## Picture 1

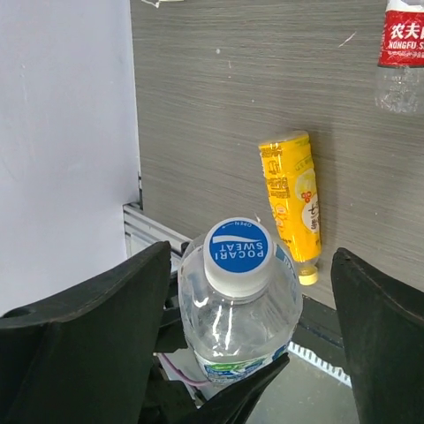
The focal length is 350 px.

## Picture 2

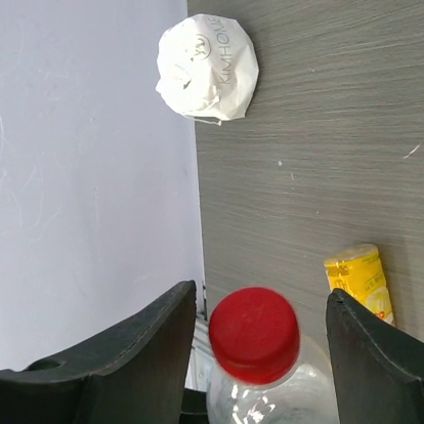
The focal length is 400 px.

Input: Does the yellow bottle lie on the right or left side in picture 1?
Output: Right
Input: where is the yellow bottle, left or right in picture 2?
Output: Right
